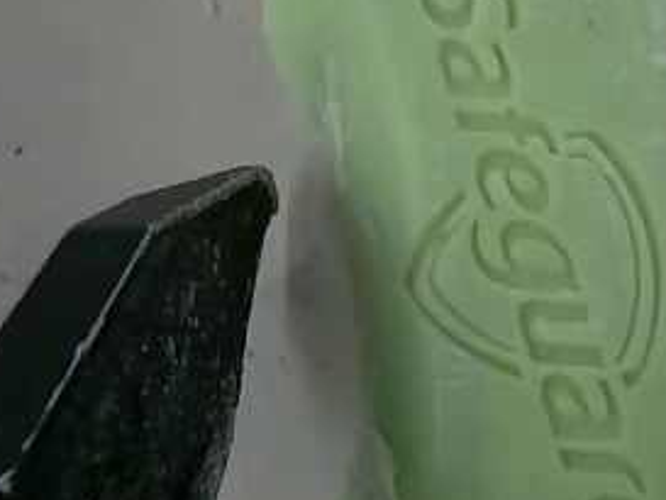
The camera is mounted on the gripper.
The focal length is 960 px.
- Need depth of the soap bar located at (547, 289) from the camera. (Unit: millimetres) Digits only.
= 83
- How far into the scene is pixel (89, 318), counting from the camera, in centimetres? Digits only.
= 7.0
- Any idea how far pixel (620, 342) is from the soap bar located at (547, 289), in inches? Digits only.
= 0.3
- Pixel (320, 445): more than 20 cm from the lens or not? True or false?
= false
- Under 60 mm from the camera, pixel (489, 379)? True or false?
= false
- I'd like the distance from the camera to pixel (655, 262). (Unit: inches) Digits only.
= 3.3
